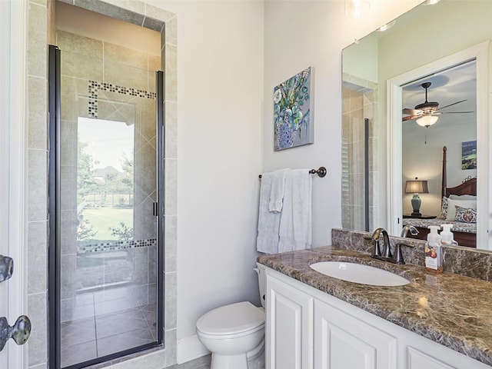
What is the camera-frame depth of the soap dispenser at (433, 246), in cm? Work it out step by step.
Edge pixels: (434, 225), (434, 271)
Real size across the line of sight ≈ 18.4 cm
Size in pixels = 271 − 225 = 46 px
Focal length ≈ 270 px
Distance = focal length × real size / size in pixels = 270 × 18.4 / 46 = 108.0 cm
